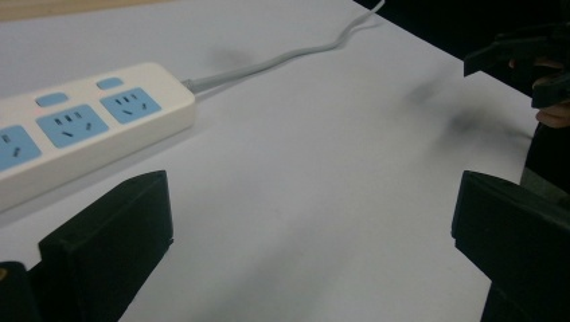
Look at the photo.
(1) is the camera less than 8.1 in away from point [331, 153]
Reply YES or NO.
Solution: NO
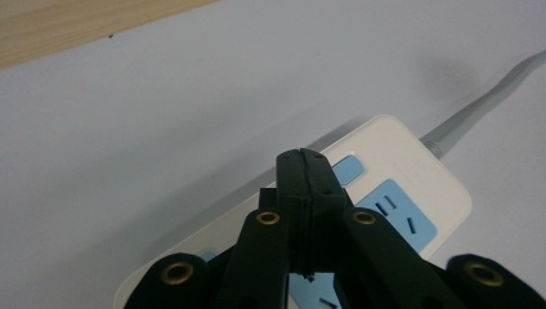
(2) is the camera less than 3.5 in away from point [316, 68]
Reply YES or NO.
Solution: NO
